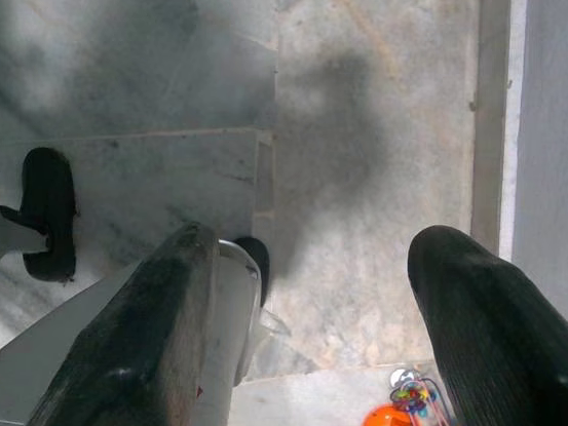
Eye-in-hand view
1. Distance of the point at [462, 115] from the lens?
60.5 cm
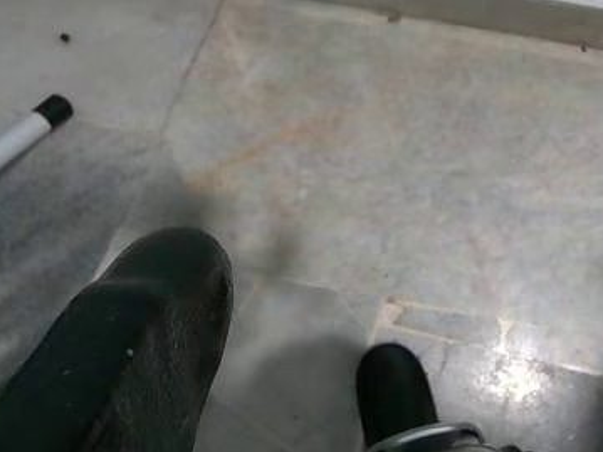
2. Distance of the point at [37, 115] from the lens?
69.4 cm
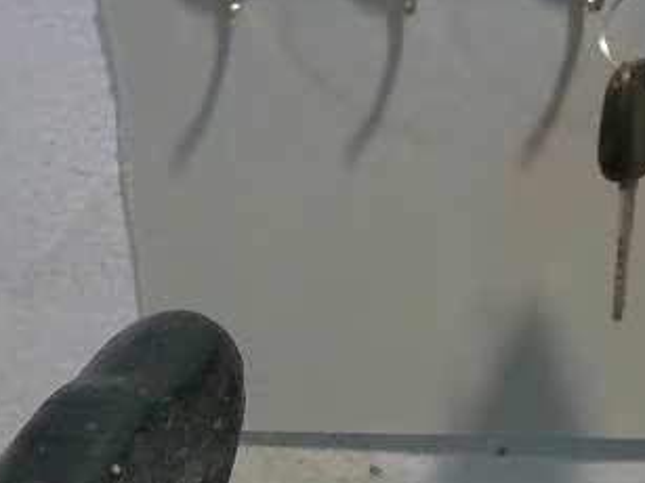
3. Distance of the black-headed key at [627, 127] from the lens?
22.9 cm
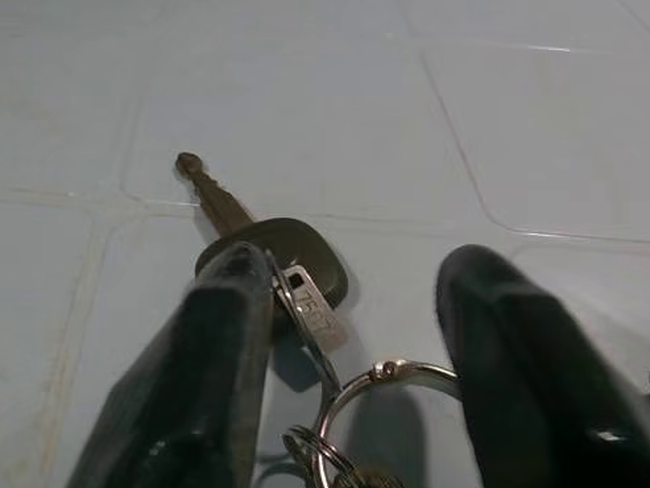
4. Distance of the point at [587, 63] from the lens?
20.7 cm
